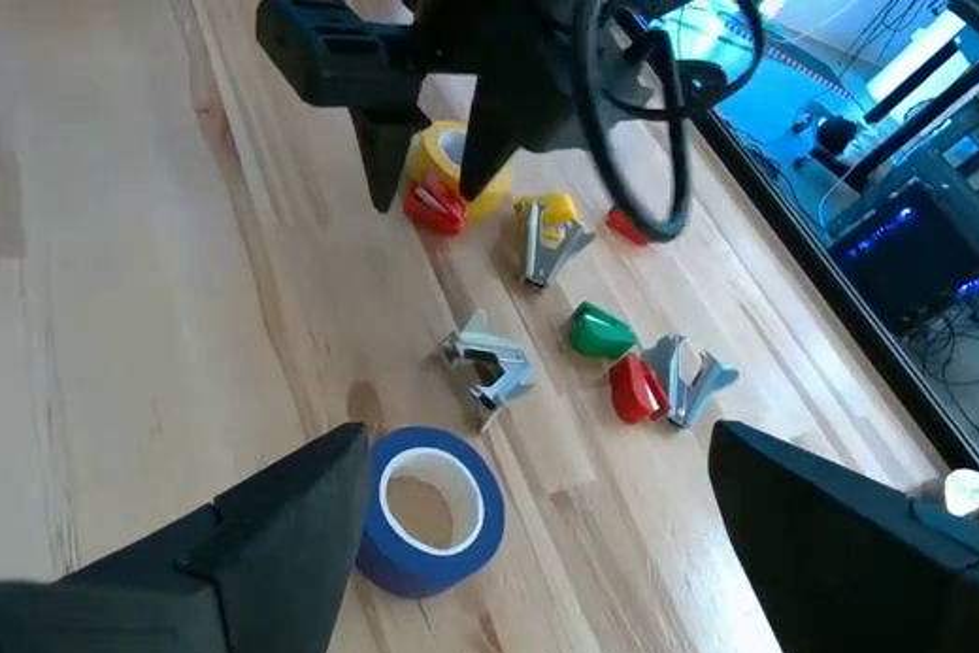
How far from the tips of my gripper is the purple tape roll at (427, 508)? 16.5 centimeters.
